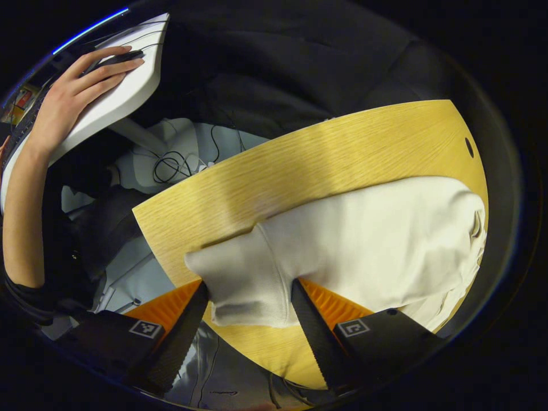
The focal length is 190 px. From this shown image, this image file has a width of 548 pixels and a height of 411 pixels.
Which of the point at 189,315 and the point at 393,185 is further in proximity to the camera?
the point at 393,185

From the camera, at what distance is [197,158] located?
2.932ft

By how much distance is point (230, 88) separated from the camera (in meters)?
0.648

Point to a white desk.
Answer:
(128, 92)

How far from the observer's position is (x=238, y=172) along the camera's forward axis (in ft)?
0.446

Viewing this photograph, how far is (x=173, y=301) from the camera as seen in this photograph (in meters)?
0.090

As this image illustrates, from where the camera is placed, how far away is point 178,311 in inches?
3.13

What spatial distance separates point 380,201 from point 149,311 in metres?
0.201

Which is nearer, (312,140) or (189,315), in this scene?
(189,315)

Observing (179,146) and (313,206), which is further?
(179,146)

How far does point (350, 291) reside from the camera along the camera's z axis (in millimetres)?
146

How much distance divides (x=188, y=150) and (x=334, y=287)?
996 mm

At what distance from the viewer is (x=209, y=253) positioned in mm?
127

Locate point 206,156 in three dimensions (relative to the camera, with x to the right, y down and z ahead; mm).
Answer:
(-358, -306, 903)

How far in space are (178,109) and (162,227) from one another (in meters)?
0.988

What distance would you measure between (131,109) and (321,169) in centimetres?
18.9

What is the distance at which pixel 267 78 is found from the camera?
58.3cm

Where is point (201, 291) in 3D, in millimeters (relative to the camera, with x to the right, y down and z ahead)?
(-54, 75, 117)
